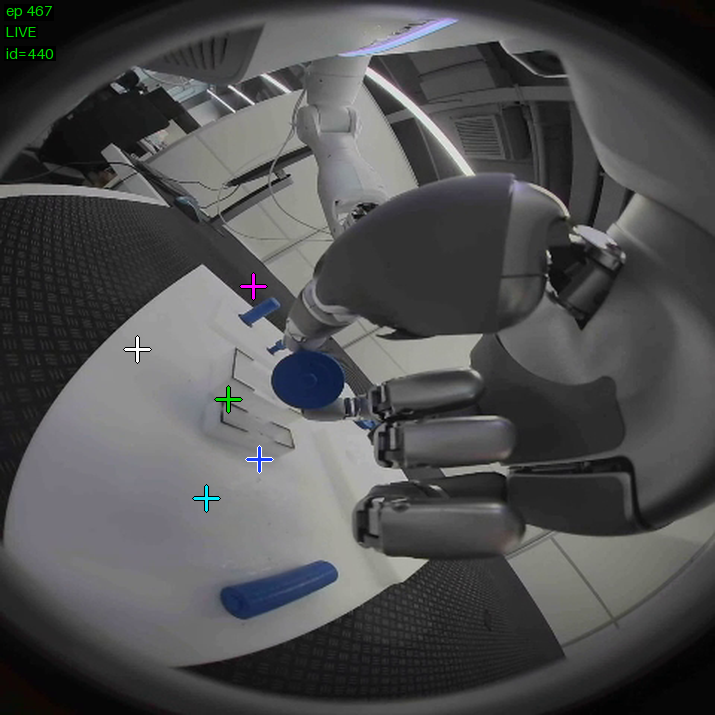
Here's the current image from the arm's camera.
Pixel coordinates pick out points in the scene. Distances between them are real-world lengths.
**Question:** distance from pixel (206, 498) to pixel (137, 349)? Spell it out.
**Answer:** nine centimetres

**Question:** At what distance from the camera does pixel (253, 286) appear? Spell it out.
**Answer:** forty-nine centimetres

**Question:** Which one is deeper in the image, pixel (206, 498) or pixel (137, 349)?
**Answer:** pixel (137, 349)

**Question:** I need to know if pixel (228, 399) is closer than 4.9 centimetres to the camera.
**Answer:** no

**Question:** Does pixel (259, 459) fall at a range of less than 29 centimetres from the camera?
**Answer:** yes

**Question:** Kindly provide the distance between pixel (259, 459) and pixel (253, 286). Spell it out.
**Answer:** forty-nine centimetres

